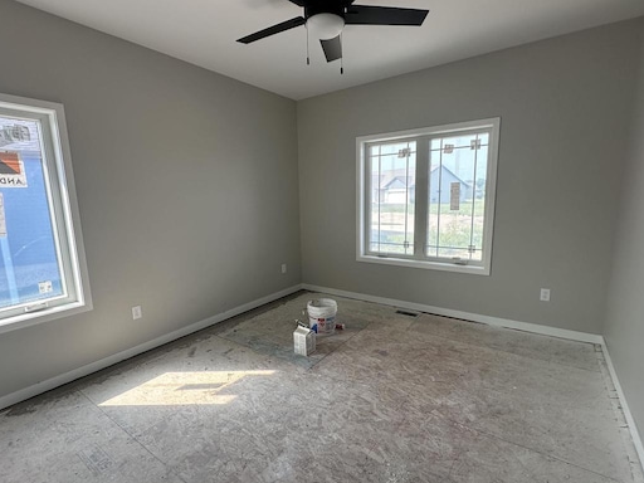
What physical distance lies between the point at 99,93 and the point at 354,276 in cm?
320

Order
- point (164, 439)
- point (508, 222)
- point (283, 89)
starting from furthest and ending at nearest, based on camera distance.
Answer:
point (283, 89) > point (508, 222) > point (164, 439)

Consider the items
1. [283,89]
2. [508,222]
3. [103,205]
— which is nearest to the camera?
[103,205]

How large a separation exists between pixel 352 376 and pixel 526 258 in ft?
6.69

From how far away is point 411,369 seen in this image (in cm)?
250

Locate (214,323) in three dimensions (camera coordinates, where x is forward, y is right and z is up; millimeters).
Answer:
(3451, -1185, -908)

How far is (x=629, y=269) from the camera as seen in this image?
2.21 m

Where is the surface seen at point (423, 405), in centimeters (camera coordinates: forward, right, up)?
(207, 66, -108)

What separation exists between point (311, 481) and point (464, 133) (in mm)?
3255

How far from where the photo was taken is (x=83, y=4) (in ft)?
7.04

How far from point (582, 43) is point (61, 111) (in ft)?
13.3

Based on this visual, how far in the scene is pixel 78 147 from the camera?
7.85ft

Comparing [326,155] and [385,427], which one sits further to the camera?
[326,155]

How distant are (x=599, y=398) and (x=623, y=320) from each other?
57 cm

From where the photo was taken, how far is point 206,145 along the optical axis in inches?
130

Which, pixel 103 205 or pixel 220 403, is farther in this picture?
pixel 103 205

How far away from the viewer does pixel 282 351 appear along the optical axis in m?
2.82

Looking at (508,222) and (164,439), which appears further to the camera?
(508,222)

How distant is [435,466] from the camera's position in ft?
5.27

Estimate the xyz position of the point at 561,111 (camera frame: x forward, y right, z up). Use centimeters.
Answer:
(279, 204, 111)

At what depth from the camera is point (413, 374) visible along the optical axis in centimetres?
243

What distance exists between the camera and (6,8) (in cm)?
204

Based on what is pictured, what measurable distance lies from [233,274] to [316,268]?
1.31 metres
